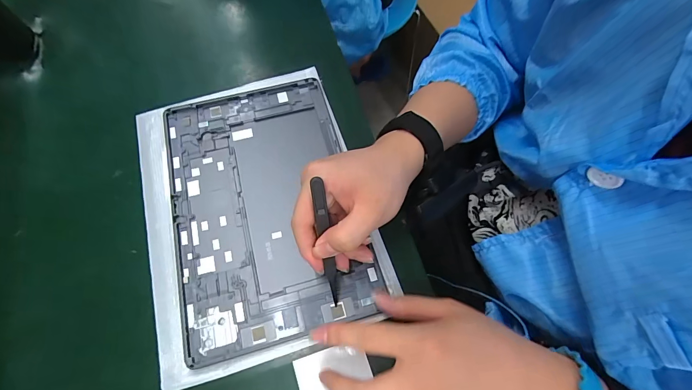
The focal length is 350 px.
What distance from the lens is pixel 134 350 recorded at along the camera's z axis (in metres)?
0.282

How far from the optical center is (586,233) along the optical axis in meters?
0.231

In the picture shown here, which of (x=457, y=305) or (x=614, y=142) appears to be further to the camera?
(x=457, y=305)

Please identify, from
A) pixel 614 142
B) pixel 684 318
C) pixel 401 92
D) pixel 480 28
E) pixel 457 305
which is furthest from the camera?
pixel 401 92

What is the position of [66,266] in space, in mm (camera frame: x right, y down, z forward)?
(-252, 65, 311)

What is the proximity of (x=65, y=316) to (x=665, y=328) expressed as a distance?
0.424 m

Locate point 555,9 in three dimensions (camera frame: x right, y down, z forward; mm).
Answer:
(144, -128, 237)

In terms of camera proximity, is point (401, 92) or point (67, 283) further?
point (401, 92)

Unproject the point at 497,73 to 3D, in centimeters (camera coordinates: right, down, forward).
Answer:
(15.2, -12.2, 34.8)

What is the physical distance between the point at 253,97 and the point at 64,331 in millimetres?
273

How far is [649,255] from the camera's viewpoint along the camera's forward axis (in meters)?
0.198

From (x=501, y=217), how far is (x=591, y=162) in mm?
140

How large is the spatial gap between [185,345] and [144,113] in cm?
24.7

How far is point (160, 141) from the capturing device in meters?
0.355

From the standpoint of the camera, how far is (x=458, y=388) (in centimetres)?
21.0

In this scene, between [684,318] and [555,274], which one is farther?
[555,274]

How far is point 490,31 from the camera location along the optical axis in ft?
1.127

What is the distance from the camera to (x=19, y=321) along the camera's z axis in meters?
0.291

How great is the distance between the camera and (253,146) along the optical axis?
0.355 m

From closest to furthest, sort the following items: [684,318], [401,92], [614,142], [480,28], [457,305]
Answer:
[684,318] → [614,142] → [457,305] → [480,28] → [401,92]

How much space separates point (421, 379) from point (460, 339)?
0.035 meters

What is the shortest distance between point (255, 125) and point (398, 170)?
6.85 inches

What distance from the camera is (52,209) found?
33.3 cm
